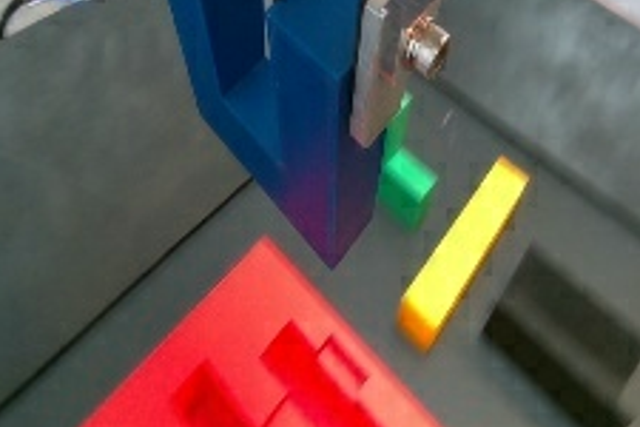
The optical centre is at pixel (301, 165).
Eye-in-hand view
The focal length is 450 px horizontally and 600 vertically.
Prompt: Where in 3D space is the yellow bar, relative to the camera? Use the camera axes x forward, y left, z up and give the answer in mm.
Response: 425, -129, -90

